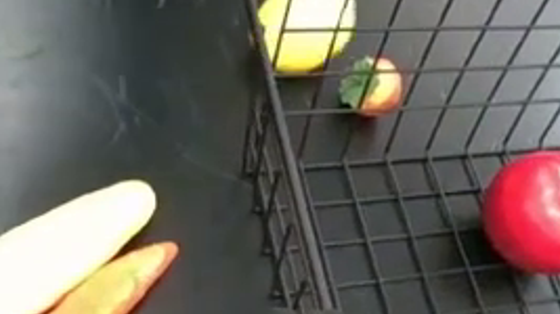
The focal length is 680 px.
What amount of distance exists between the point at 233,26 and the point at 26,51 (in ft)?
0.430

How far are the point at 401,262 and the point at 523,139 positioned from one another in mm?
137

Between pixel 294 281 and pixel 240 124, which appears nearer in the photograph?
pixel 294 281

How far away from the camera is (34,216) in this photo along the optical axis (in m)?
0.351

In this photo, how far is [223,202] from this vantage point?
38.3 centimetres

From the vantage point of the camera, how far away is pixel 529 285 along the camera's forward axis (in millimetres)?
400

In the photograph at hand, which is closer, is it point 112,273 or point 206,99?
point 112,273

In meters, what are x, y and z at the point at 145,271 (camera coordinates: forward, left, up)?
(0.330, 0.066, -0.056)

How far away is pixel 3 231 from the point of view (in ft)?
1.123

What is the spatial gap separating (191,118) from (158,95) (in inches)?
0.97

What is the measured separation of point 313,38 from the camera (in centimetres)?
40.7

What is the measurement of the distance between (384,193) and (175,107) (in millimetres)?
135

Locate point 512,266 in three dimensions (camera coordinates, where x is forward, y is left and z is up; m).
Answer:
(0.385, -0.131, -0.062)

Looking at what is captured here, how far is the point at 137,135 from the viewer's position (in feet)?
1.287

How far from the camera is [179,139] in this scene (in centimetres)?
39.8

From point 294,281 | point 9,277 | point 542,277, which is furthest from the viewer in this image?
point 542,277

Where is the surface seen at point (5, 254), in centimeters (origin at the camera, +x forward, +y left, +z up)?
(30.0, 12.4, -4.4)

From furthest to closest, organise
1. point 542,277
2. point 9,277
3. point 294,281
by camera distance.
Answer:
point 542,277
point 294,281
point 9,277

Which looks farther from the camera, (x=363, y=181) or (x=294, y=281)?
(x=363, y=181)

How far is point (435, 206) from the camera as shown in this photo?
16.35 inches

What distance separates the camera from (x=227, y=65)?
1.427 ft

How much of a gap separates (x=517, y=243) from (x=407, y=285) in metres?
0.062

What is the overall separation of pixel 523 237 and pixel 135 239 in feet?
0.671
